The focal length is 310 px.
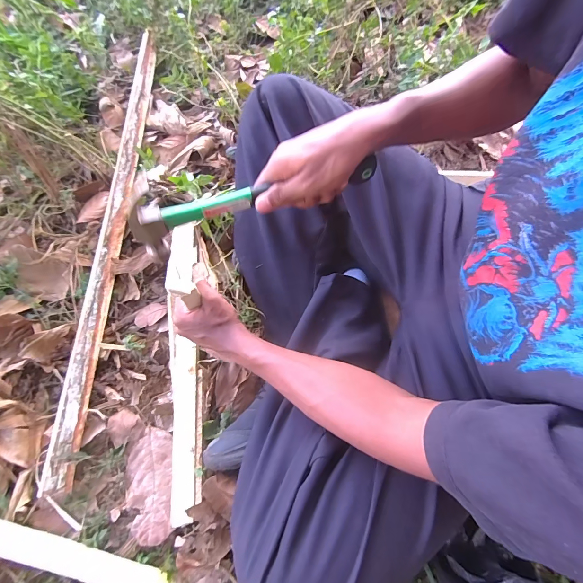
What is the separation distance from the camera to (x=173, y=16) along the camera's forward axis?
699 mm

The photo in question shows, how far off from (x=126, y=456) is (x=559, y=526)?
54.7 centimetres

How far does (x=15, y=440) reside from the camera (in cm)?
47.3

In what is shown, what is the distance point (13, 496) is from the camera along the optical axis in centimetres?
45.6

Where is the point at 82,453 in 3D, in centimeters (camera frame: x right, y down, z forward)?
(-32.6, 25.2, 48.7)

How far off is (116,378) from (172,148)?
0.489m

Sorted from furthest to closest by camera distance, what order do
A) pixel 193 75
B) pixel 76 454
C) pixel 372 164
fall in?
pixel 193 75, pixel 76 454, pixel 372 164

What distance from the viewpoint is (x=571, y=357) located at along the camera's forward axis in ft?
0.740

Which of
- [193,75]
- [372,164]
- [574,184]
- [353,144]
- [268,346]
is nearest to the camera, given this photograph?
[574,184]

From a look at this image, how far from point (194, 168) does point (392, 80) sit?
0.564 metres

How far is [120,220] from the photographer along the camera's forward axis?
62.1cm

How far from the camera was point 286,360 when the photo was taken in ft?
1.211

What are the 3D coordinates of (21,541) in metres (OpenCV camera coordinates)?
(-0.374, 0.346, 0.432)

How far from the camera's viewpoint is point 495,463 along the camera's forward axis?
210 mm

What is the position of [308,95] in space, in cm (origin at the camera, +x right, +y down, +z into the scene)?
(2.4, -27.2, 43.4)

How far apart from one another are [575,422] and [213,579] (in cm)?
47.1

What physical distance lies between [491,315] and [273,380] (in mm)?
248

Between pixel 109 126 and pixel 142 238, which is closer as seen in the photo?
pixel 142 238

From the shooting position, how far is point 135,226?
0.994ft

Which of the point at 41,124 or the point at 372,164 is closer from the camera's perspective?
the point at 372,164

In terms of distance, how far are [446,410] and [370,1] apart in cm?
78.9

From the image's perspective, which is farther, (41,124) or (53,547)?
(41,124)

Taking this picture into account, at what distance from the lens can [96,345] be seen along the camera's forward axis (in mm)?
538
